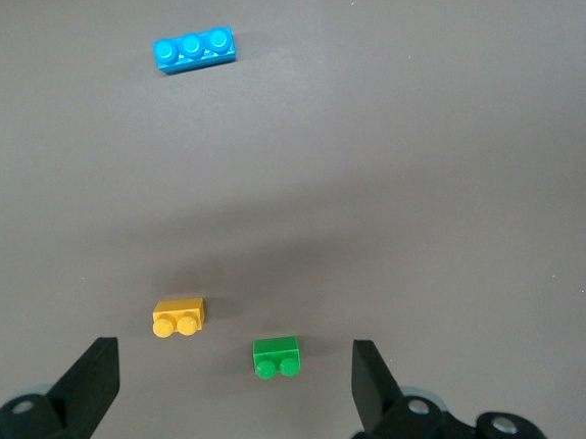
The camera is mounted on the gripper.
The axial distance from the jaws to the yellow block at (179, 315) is thirty-five centimetres.
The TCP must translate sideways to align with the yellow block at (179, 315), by ten centimetres to the left.
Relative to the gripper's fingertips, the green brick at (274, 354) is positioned three centimetres to the right, eighteen centimetres down and thirty-six centimetres forward.
